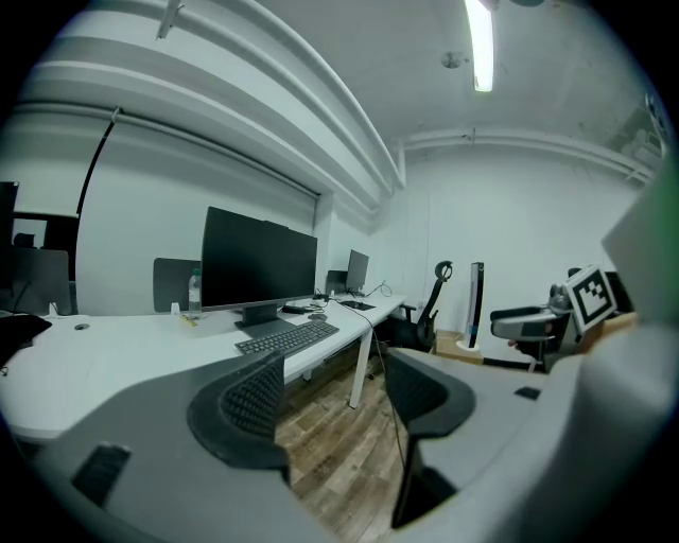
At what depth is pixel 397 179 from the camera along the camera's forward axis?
152.9 centimetres

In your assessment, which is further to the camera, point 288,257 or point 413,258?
point 413,258

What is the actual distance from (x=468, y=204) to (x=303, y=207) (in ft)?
6.836

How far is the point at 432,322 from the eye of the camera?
134.7cm

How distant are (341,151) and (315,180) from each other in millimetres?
443

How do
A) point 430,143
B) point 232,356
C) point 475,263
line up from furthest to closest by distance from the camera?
point 430,143, point 475,263, point 232,356

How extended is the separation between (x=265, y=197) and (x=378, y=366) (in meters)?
2.024

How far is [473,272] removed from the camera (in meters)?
1.311

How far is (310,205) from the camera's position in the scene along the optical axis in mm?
1584

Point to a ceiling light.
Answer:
(480, 44)

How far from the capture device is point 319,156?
1258 millimetres

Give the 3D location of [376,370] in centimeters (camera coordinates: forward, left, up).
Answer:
(155.1, -39.4, -108.9)

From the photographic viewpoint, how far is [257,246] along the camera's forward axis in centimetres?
56.0

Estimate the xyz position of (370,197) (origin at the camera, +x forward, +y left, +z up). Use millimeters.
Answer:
(2031, -418, 977)

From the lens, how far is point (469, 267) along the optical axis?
1.696m

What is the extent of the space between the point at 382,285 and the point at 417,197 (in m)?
1.393

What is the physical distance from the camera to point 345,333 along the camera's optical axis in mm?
702

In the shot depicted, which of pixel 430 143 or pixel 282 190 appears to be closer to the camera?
pixel 282 190
